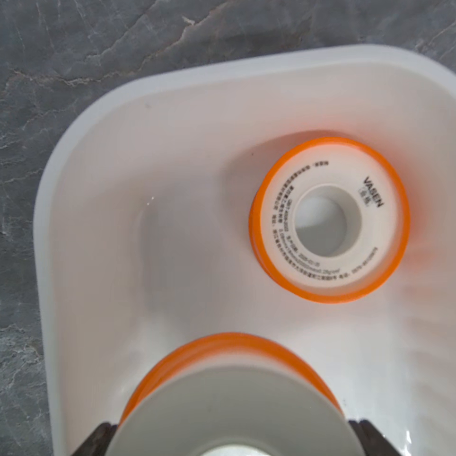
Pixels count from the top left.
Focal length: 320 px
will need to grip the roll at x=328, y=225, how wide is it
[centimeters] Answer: About 7.0 centimetres
